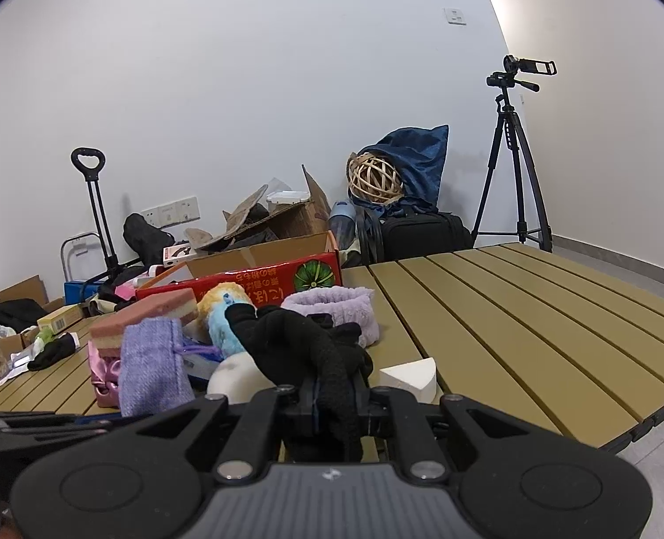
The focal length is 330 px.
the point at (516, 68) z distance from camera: 81 cm
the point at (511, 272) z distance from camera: 46 cm
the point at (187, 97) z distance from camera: 109 cm
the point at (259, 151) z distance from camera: 116 cm
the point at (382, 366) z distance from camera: 28 cm
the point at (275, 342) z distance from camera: 16 cm
